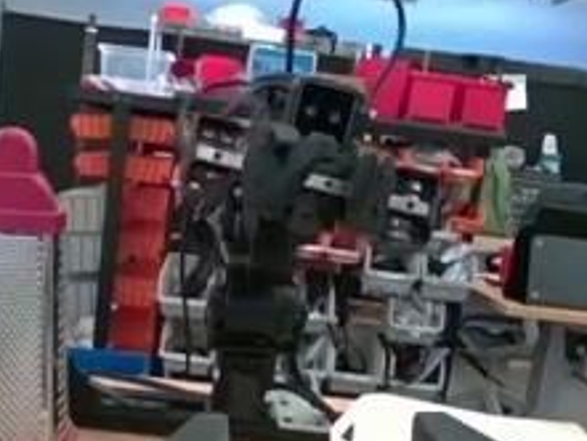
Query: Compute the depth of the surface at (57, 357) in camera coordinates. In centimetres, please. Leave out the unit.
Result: 63.3
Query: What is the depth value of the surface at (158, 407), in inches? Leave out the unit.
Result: 29.7
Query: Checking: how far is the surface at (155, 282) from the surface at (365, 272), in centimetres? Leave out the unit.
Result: 76.5
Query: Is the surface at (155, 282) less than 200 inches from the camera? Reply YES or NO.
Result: YES.
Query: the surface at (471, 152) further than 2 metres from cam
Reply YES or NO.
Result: YES.
